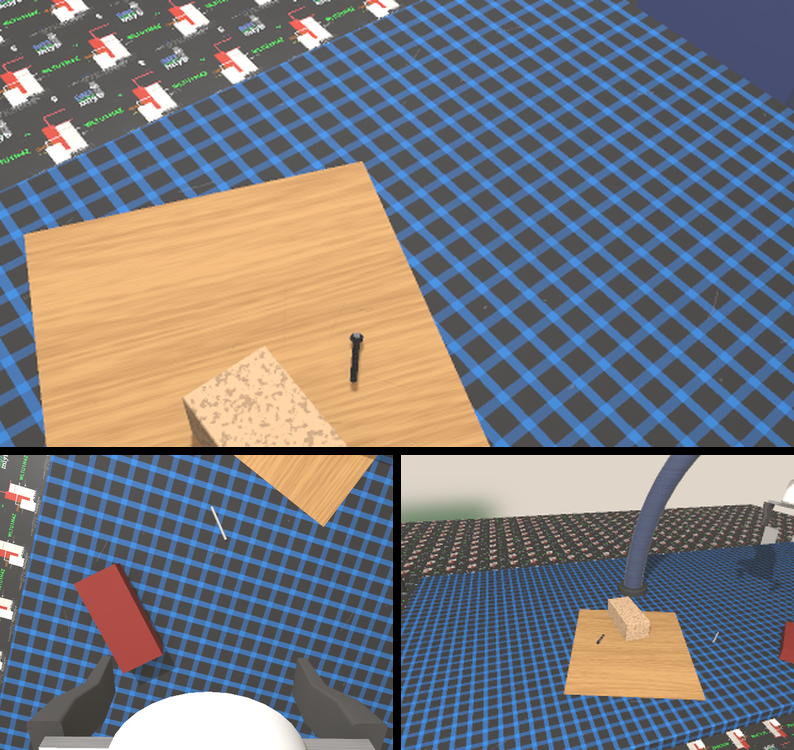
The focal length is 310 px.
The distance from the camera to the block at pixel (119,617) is three hundred seventy-four millimetres.
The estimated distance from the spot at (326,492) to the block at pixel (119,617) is three hundred four millimetres.
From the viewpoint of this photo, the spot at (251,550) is three hundred ninety-nine millimetres away.
